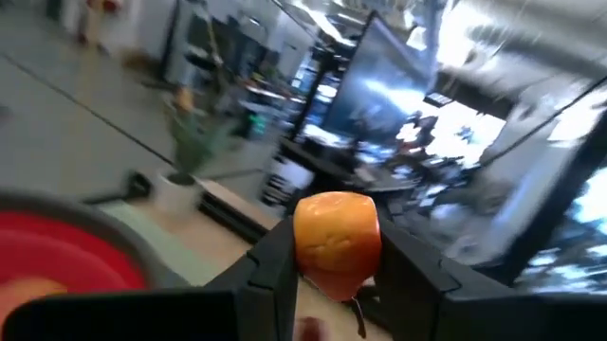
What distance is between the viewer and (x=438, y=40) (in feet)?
11.514

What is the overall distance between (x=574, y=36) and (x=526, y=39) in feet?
1.316

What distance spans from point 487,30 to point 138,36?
16.969 feet

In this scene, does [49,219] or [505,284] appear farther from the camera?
[505,284]

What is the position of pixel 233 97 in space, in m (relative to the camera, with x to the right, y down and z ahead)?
(-1.267, -1.348, 5.390)

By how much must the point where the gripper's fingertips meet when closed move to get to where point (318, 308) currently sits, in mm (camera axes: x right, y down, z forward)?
(16, 263, 530)

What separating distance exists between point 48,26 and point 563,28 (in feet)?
23.396

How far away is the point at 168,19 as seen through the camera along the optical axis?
16.519ft

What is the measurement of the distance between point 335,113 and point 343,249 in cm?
105.6

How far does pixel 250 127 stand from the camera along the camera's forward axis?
18.124ft

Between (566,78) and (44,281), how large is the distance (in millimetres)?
4269

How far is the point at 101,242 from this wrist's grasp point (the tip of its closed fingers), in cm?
20.4

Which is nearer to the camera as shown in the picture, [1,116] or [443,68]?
[1,116]

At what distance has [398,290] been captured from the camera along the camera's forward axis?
80 mm

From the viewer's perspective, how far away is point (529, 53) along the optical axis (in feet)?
10.629

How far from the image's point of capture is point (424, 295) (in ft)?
0.217

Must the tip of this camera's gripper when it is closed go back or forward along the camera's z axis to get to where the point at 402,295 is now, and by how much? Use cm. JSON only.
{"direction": "back", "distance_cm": 3.2}

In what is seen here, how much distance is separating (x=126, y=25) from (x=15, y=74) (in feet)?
6.606

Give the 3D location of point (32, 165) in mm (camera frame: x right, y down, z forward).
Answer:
(-2000, -62, 2222)

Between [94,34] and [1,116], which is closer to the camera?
[1,116]

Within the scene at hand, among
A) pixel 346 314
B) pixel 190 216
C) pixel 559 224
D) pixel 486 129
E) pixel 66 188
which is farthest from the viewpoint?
pixel 486 129

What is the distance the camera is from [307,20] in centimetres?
486.8

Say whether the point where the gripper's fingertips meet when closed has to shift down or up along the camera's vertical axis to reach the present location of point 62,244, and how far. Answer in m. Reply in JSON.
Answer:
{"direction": "down", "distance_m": 0.034}

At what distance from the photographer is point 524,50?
10.660 ft

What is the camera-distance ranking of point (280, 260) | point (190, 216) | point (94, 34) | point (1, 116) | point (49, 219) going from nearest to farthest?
1. point (280, 260)
2. point (49, 219)
3. point (190, 216)
4. point (1, 116)
5. point (94, 34)

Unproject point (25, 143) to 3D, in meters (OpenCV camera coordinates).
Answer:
(-2.241, -0.241, 2.423)

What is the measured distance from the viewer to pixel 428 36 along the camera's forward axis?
11.693 ft
